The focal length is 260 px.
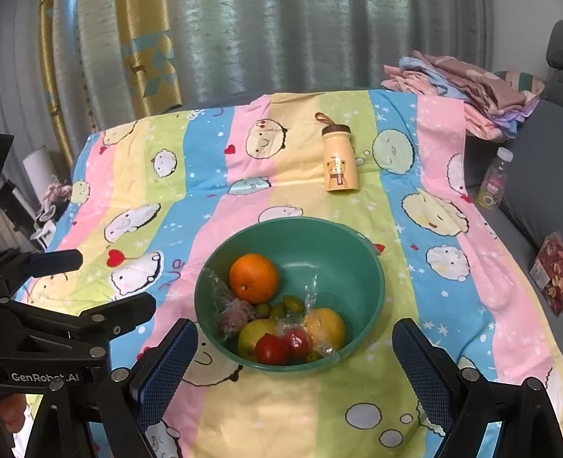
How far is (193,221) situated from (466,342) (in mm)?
538

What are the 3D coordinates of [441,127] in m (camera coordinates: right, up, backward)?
(0.366, 0.245, -0.486)

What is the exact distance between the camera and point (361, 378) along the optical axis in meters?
0.241

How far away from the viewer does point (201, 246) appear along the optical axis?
0.449 m

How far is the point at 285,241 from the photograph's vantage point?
36.1 cm

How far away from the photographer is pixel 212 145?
599 millimetres

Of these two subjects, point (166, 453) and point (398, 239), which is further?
point (398, 239)

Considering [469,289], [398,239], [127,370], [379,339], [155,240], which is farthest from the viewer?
[155,240]

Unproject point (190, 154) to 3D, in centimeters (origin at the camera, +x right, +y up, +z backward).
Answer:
(-23.2, 19.1, -61.4)

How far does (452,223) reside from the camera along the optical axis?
0.444 meters

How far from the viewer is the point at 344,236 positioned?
321 millimetres

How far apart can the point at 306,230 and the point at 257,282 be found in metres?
0.098

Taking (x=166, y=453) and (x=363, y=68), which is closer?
(x=166, y=453)

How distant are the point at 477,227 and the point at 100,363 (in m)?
0.611

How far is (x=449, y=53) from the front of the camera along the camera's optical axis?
77.8 centimetres

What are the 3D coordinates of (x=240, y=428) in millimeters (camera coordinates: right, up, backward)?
(-45, -201, -205)

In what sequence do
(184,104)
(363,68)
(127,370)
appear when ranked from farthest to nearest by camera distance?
(184,104) > (363,68) > (127,370)

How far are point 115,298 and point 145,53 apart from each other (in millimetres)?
969

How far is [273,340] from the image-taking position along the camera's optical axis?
0.732 feet

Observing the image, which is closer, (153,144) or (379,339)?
(379,339)

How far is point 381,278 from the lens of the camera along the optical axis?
25.2cm

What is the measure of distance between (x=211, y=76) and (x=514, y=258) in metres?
1.117

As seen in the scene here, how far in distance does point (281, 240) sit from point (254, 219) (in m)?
0.144
